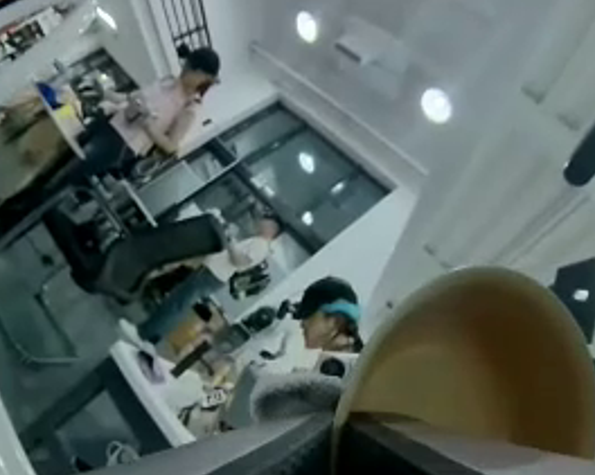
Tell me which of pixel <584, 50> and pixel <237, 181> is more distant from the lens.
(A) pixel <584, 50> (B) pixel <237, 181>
B

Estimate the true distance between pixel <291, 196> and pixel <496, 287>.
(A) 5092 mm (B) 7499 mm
A

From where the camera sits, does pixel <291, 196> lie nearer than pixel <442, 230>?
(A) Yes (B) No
B

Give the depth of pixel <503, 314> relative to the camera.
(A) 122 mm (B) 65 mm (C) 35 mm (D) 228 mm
A

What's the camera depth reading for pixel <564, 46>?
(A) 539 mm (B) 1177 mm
B

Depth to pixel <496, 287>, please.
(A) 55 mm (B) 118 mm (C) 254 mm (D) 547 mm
B

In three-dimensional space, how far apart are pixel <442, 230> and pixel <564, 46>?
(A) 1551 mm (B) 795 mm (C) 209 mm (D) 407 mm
A

